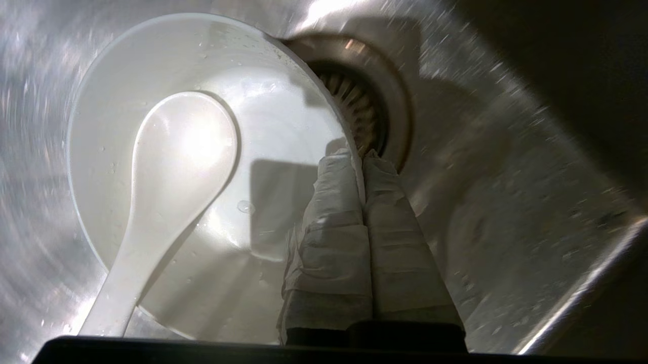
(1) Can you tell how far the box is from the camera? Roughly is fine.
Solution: No box in view
(2) Estimate the camera's range to the spot at pixel [607, 217]. Roughly is fine.
Solution: 253 millimetres
(3) What distance is there between the spot at pixel [605, 244] and the spot at pixel [382, 147]? Roughly is fine.
Solution: 194 millimetres
